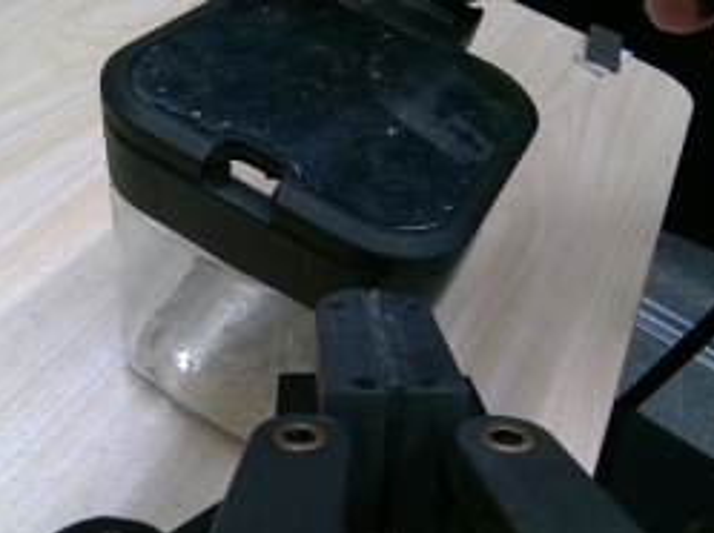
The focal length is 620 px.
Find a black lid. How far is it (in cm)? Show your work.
Pixel: (293, 87)
Edge pixels: (147, 36), (472, 231)
Size in the image = √((472 - 147)² + (231 - 36)²) = 379 px
Actual size ≈ 7.0 cm
Depth = focal length · actual size / size in the image = 620 · 7.0 / 379 = 11.5 cm
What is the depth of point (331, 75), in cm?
12.0
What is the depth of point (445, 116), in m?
0.121
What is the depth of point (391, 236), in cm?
9.9
